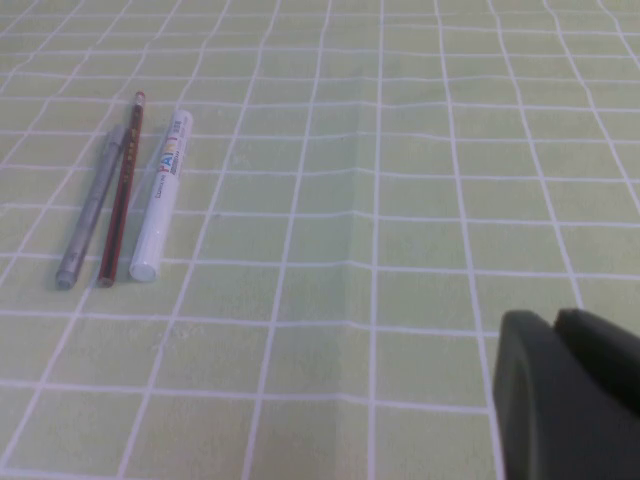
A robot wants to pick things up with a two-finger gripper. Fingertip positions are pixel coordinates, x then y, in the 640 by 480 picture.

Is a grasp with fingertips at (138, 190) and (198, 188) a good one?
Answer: Yes

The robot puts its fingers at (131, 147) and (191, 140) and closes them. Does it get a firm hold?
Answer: No

